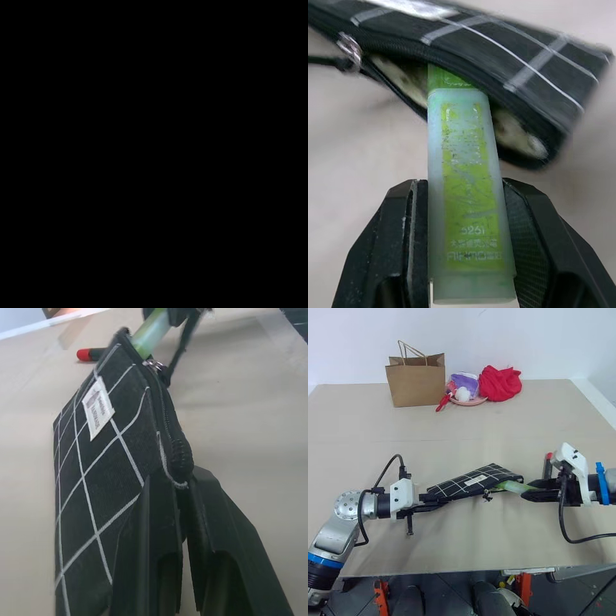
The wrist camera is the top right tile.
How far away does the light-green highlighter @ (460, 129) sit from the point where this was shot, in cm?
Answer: The camera is 10.4 centimetres from the light-green highlighter @ (460, 129).
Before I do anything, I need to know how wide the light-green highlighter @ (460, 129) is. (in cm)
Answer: Roughly 2.3 centimetres.
